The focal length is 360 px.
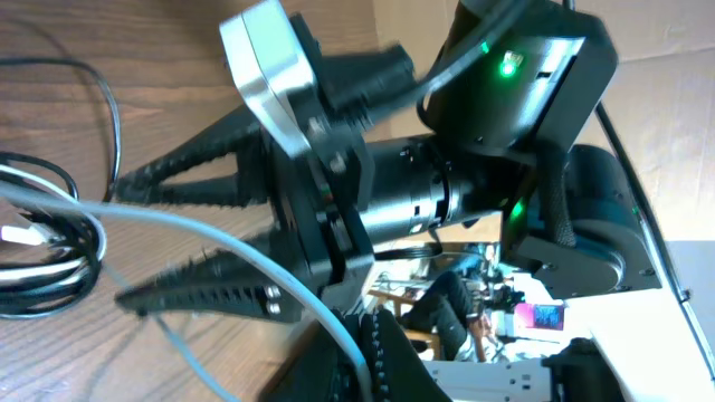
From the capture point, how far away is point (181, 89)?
0.380 m

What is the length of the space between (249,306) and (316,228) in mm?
55

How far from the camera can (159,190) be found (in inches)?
7.37

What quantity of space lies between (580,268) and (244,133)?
18.0 cm

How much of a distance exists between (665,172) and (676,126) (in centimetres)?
9.7

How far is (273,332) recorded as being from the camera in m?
0.508

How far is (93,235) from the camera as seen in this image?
0.286 meters

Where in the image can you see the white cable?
(112, 207)

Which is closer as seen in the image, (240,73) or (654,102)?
(240,73)

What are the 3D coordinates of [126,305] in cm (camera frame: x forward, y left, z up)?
(15.4, 10.0, -4.5)

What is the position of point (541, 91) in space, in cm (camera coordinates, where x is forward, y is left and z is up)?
(15.3, -7.7, 4.7)

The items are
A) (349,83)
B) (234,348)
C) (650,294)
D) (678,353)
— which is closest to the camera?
(349,83)

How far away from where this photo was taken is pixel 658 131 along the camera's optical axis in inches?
29.52

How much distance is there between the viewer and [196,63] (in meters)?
0.397

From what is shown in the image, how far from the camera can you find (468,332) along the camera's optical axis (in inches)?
78.66

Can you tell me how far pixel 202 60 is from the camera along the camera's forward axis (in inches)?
15.95

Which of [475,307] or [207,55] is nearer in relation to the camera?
[207,55]

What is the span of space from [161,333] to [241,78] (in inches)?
13.24
